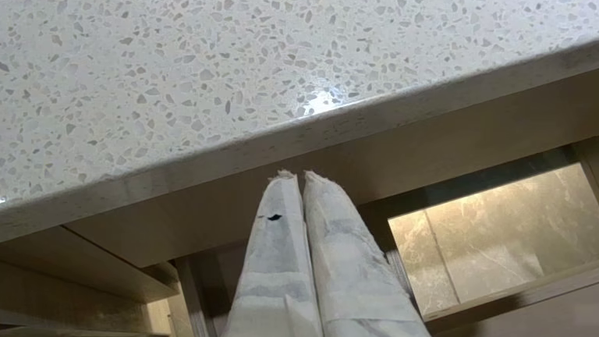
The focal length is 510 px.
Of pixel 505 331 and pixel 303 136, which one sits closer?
pixel 303 136

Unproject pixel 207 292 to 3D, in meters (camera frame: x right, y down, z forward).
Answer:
(-0.137, 0.184, 0.725)

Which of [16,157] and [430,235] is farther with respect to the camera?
[430,235]

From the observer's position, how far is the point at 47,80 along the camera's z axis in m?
0.21

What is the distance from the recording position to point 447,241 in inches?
40.71

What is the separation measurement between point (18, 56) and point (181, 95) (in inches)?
2.97

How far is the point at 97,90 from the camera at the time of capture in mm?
214

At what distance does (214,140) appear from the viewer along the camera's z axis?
0.21 meters

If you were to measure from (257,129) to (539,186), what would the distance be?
81.8 centimetres

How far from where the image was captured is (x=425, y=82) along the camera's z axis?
224 mm

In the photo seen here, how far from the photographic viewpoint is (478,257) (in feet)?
3.33

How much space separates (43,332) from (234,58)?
11.93 inches

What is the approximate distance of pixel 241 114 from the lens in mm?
214

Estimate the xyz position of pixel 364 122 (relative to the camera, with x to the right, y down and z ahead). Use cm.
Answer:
(2.8, -1.9, 23.1)

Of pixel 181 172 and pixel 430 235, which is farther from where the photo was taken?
pixel 430 235

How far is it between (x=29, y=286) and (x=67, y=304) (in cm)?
8.0

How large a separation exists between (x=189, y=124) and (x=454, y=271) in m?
0.91

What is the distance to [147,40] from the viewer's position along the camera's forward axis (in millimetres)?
224

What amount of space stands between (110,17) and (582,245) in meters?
0.88

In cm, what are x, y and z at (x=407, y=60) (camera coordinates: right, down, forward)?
(4.6, -4.6, 22.8)

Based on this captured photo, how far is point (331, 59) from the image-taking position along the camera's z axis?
0.742 feet

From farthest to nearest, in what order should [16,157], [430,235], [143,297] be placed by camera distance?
1. [430,235]
2. [143,297]
3. [16,157]

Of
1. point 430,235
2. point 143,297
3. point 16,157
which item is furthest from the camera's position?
point 430,235
